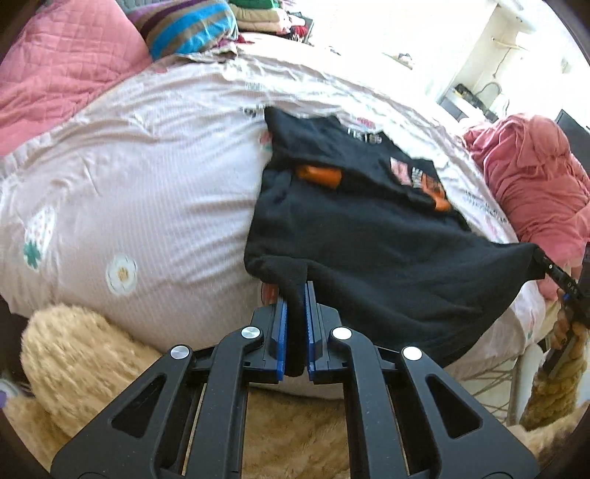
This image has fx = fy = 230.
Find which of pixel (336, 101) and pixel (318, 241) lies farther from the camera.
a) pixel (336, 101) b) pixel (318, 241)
a) pixel (336, 101)
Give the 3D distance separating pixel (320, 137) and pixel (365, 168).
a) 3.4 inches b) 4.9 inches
a) 3.4 inches
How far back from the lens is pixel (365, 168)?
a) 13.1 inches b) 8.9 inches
a) 13.1 inches
